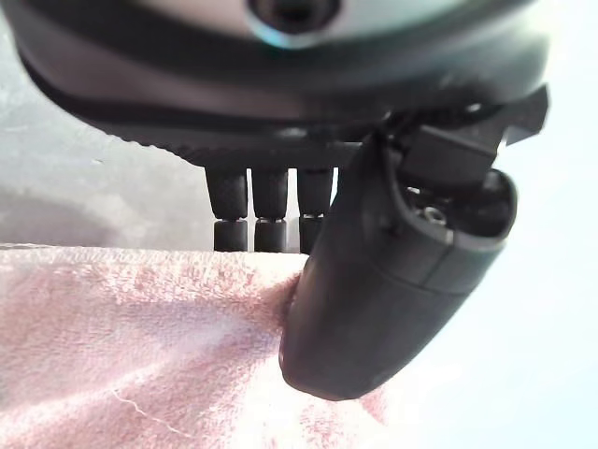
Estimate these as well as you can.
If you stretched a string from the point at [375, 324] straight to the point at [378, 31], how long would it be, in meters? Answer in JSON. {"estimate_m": 0.056}
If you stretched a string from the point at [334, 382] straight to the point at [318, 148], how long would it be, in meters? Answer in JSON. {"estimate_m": 0.069}
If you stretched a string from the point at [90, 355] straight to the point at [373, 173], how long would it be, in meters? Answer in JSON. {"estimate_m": 0.113}
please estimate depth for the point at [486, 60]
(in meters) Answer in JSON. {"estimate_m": 0.044}
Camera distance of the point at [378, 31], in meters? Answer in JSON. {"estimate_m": 0.040}
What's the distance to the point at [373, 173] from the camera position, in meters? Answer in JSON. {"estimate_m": 0.055}
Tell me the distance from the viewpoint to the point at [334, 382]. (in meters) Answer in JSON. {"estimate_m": 0.083}
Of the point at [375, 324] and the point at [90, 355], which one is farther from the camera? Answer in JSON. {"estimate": "point at [90, 355]"}
